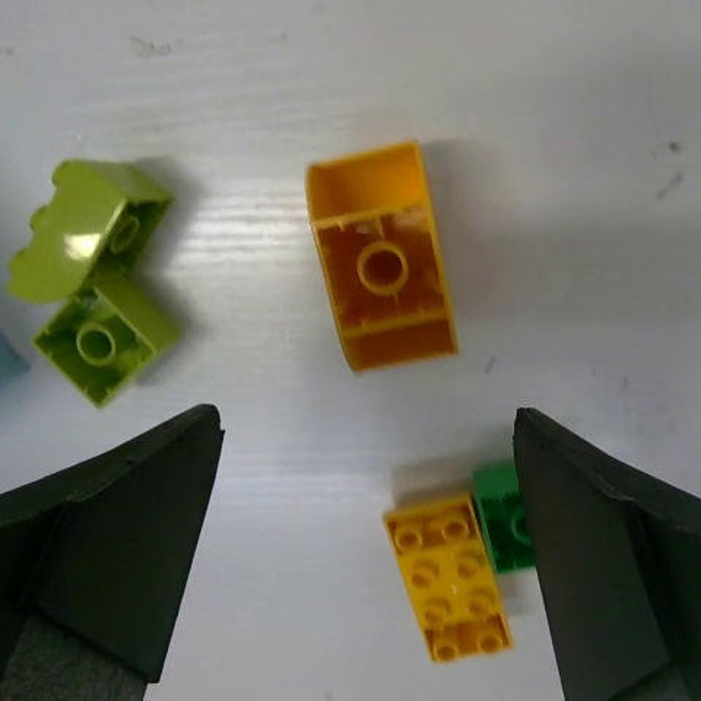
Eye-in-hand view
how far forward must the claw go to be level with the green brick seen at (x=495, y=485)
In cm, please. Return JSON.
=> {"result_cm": 0.6}
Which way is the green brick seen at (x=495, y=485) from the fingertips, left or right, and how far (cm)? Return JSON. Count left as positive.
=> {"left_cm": -4.2}
